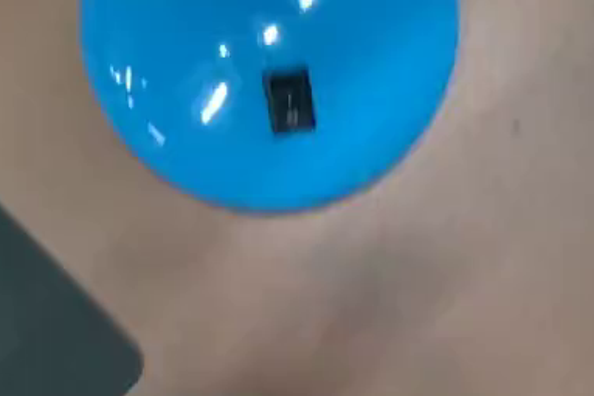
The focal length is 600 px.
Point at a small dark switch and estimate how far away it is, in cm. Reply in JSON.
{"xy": [290, 101], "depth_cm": 21.3}
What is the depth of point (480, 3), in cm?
22.9
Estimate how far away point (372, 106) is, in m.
0.22
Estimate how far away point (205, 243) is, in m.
0.23
